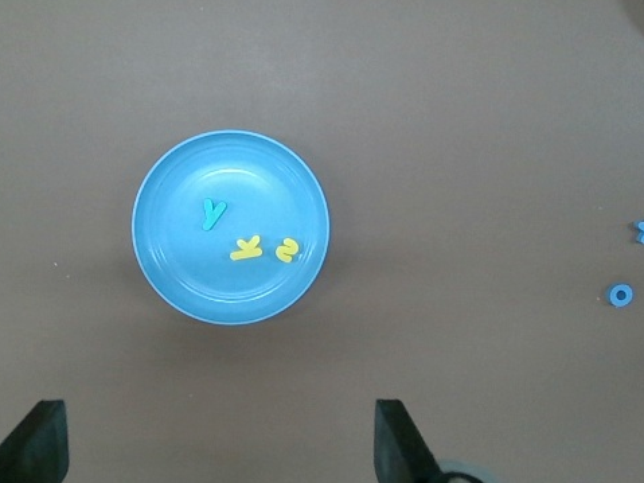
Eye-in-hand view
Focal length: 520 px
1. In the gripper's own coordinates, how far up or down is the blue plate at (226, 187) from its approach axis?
up 5.7 centimeters
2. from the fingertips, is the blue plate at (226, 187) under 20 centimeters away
no
